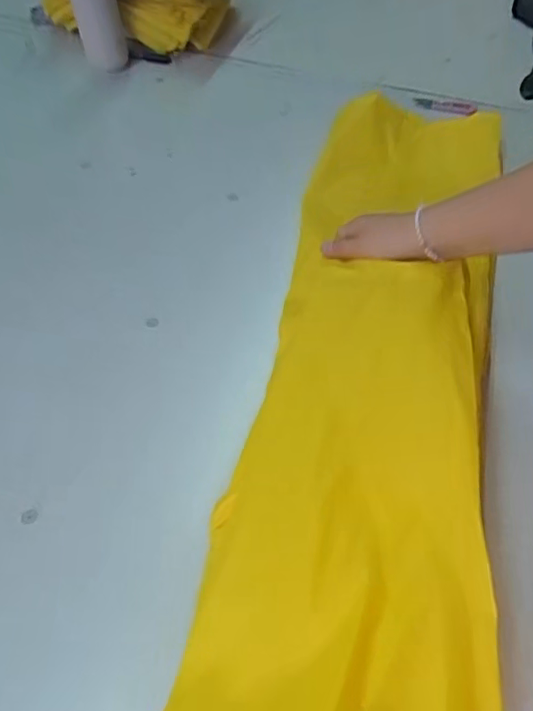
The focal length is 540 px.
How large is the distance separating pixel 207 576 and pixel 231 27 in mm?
1021

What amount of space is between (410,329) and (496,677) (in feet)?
0.83

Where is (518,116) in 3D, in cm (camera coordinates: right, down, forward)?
(40.7, -37.7, 91.0)

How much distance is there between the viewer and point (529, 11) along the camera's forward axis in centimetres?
107.4

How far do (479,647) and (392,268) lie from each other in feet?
1.00

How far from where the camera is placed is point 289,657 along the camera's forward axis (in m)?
0.33

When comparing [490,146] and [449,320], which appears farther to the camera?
[490,146]

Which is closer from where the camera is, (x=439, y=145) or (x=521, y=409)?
(x=521, y=409)

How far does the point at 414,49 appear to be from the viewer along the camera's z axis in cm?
117.1

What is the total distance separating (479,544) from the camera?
1.159 ft

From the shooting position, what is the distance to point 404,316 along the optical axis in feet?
1.41

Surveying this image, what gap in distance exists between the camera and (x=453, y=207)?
1.509 feet

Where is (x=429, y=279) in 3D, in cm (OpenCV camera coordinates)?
(13.6, -6.1, 45.6)

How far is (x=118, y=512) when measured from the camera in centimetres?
67.0

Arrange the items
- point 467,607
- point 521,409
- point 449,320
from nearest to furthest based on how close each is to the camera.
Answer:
1. point 467,607
2. point 449,320
3. point 521,409

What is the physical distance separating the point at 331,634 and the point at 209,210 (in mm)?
701

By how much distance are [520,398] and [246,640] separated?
0.36m

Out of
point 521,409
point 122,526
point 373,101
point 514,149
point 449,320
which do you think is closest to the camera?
point 449,320

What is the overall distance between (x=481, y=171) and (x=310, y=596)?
2.315 ft

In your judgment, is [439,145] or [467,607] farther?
[439,145]

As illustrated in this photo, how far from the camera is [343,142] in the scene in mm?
798

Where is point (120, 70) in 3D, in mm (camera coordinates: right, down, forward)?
(-228, -443, 961)

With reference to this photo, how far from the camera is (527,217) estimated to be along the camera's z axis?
1.369 feet
